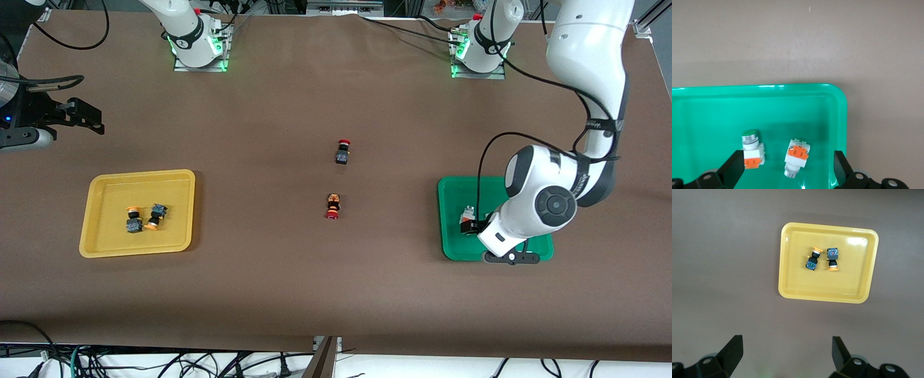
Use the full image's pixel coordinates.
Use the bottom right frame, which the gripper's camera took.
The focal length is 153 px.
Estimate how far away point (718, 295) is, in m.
0.587
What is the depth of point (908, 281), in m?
0.573
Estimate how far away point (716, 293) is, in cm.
58.5
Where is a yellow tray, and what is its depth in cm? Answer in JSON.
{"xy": [790, 268], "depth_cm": 56.5}
